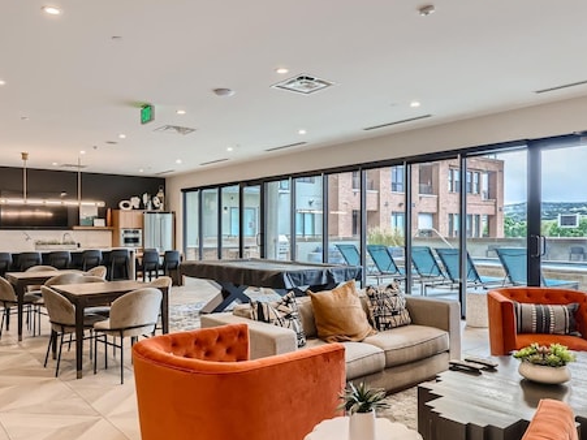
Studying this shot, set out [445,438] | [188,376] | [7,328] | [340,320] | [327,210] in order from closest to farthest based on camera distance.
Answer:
[188,376]
[445,438]
[340,320]
[7,328]
[327,210]

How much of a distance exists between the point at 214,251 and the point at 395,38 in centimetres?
935

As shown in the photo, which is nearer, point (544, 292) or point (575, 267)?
point (544, 292)

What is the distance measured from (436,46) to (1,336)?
600 centimetres

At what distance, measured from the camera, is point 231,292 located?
7135 millimetres

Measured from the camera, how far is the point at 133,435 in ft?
10.4

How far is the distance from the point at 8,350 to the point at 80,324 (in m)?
1.59

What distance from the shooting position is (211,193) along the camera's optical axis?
1286cm

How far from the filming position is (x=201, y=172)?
12.9 m

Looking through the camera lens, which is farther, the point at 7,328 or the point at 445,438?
the point at 7,328

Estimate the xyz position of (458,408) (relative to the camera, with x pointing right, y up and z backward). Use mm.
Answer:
(829, -948, -2481)

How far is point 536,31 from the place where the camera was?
422 cm

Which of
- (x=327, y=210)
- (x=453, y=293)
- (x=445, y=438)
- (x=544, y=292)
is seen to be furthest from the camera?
(x=327, y=210)

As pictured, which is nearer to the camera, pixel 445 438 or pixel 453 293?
pixel 445 438

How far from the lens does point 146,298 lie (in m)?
4.53

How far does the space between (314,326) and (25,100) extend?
4.68 m

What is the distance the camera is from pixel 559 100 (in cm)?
640

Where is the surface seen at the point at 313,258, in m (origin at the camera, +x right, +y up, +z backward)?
(0.39, -0.80, -10.15)

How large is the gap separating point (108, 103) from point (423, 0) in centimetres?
420

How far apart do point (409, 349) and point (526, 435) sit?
273 centimetres

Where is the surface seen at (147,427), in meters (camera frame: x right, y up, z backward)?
(-0.68, -0.96, -2.21)

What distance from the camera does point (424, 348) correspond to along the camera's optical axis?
161 inches

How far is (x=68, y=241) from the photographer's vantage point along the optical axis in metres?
12.5
